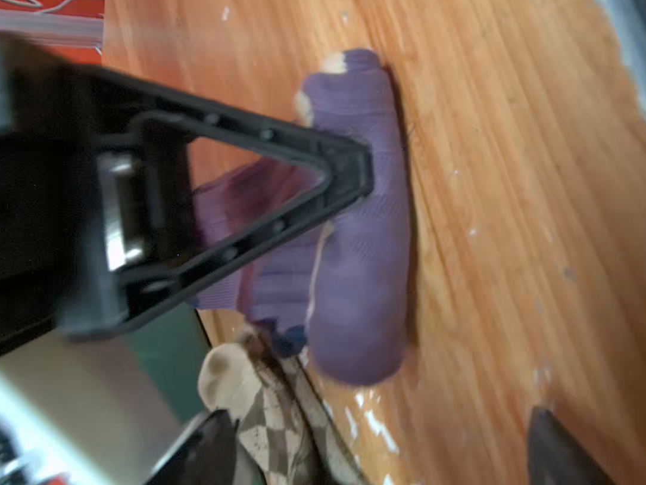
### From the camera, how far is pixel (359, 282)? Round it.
about 13 cm

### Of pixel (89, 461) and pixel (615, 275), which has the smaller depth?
pixel (615, 275)

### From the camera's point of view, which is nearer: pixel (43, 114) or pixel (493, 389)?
pixel (43, 114)

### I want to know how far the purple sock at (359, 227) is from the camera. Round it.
about 13 cm

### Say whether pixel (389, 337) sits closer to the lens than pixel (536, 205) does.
nope

